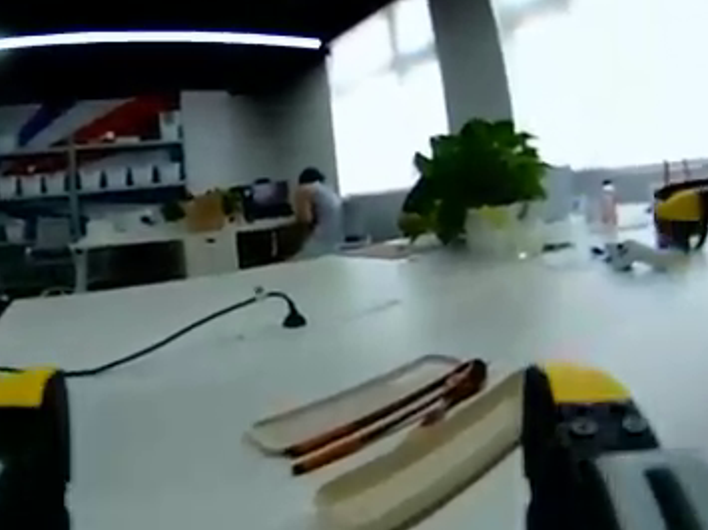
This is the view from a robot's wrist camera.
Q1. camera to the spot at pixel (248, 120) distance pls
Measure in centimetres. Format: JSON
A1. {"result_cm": 525.9}

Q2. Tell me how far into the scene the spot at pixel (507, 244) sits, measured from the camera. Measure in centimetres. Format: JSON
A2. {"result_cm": 101.2}

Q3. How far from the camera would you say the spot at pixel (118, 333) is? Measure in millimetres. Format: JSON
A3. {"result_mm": 625}

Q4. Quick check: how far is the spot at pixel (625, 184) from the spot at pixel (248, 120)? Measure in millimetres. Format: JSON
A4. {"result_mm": 4673}

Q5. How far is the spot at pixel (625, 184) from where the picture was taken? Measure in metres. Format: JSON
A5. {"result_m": 2.108}

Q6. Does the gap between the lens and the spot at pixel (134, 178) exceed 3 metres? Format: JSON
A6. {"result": true}

